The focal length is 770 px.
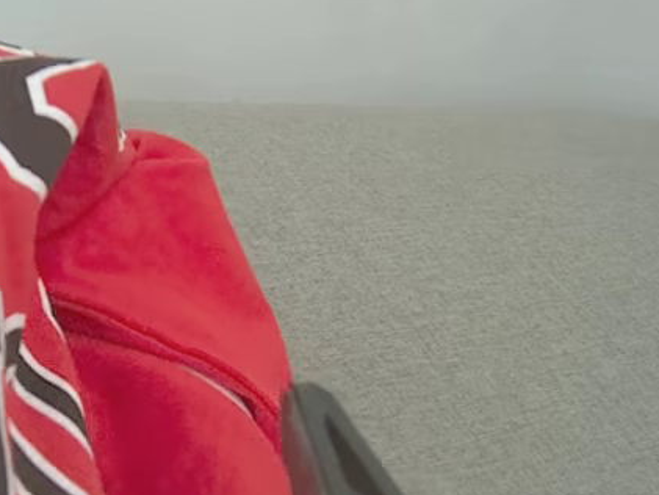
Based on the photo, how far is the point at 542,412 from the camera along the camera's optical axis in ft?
0.751

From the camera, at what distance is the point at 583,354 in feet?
0.844

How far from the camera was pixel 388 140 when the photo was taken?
32.5cm

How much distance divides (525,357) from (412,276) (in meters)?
0.042

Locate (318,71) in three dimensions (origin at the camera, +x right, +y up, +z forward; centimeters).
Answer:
(-1.0, 11.3, 53.2)

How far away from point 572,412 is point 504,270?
0.060 m

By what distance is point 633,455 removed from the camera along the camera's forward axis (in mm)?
230

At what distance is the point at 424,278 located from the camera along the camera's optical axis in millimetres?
256

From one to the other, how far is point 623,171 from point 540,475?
0.210 meters

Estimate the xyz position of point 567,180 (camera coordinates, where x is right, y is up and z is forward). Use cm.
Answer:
(9.6, 2.5, 35.3)

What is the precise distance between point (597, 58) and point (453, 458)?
1.603 ft

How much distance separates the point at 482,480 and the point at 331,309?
0.210ft

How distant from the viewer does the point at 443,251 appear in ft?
0.895

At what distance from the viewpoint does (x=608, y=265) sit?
30.7 centimetres

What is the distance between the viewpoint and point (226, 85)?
0.509 metres

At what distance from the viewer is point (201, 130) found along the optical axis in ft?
0.944

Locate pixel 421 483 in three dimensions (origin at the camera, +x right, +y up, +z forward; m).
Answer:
(0.023, -0.059, 0.193)
